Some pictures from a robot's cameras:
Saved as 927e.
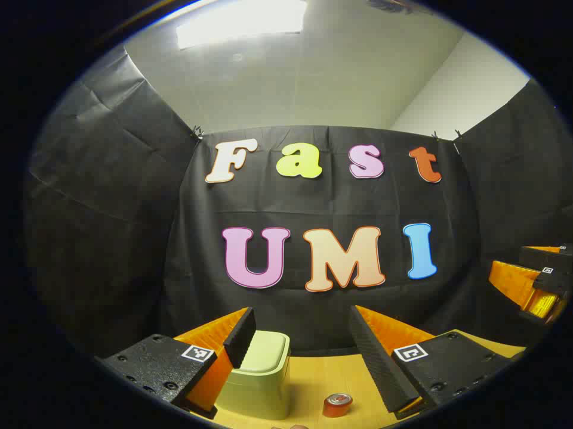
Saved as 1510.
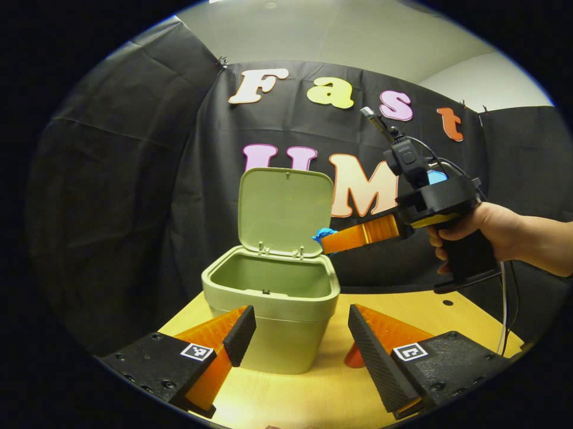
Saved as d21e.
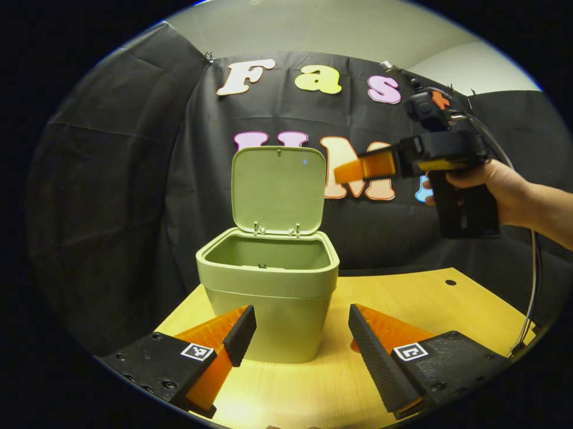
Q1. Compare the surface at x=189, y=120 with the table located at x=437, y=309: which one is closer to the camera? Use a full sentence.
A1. Comparing how far the surface at x=189, y=120 and the table located at x=437, y=309 are from the camera, the nearer is the table located at x=437, y=309.

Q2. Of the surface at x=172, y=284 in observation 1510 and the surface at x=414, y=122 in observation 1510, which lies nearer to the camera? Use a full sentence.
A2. Out of the surface at x=172, y=284 in observation 1510 and the surface at x=414, y=122 in observation 1510, closest to the camera is the surface at x=414, y=122 in observation 1510.

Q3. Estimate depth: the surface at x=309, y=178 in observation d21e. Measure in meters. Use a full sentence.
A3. In camera coordinates, the surface at x=309, y=178 in observation d21e has a depth of 0.361 m.

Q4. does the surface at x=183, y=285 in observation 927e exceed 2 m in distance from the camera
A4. No

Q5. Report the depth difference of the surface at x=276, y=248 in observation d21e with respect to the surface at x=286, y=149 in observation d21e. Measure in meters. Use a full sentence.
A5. Seen from the camera, the surface at x=276, y=248 in observation d21e lies further off than the surface at x=286, y=149 in observation d21e by about 0.065 m.

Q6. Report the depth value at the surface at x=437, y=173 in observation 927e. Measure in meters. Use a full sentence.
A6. The surface at x=437, y=173 in observation 927e lies at roughly 0.726 m from the camera.

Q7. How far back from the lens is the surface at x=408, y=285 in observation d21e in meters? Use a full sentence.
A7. The picture puts the surface at x=408, y=285 in observation d21e at a depth of 0.544 m.

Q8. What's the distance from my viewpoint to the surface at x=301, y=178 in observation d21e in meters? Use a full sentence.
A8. The z-distance from the camera to the surface at x=301, y=178 in observation d21e is 0.361 m.

